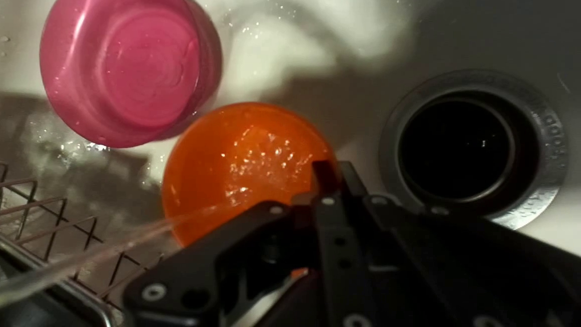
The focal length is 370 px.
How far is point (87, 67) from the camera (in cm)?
29.0
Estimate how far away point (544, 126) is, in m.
0.23
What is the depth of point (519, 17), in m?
0.23
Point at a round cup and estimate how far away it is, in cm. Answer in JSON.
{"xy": [130, 57], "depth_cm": 29.2}
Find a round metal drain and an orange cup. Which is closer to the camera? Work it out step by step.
Round metal drain: at (473, 149), depth ≈ 25.0 cm
Orange cup: at (243, 154), depth ≈ 20.2 cm
Depths: 20.2 < 25.0
Closer: orange cup
